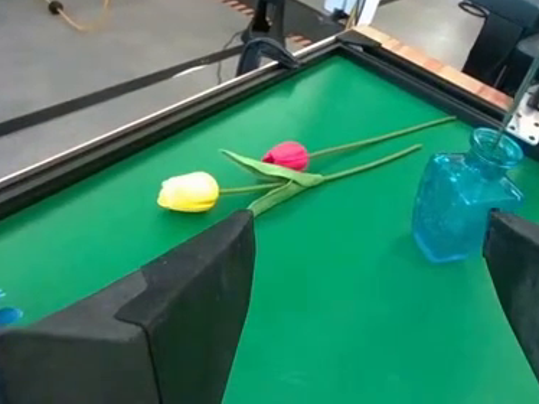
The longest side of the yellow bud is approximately five centimetres.
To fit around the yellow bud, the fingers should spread three centimetres.
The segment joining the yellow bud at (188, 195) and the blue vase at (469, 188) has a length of twenty-three centimetres.
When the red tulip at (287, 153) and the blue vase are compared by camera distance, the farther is the red tulip.
